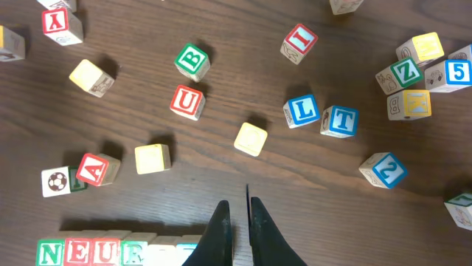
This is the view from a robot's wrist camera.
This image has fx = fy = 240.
Trimming the image from the top edge downward, which of the blue-faced cube at (340, 121) or the yellow-edged cube at (89, 77) stays visible longer?
Answer:
the blue-faced cube
If every pixel's x is replaced by image width minus x, does the yellow-faced cube at (251, 137) then sit to the left or right of the blue-faced cube at (340, 121)?
Answer:
right
Is the blue-faced cube at (340, 121) neither left of the centre nor in the exact middle of the photo?
Answer:
yes
If objects in the photo were listed from top to bottom, which of the yellow-edged cube at (89, 77) or the blue-faced cube at (340, 121) would come earlier?
Answer:
the yellow-edged cube
On the horizontal interval spanning the centers of the yellow-faced cube at (251, 137) and the yellow-edged cube at (89, 77), which end, left or right, is the yellow-edged cube at (89, 77) at?
Answer:
left
Does the right half of the photo contain less or more of the yellow-edged cube at (89, 77) than the left half?
Answer:
less
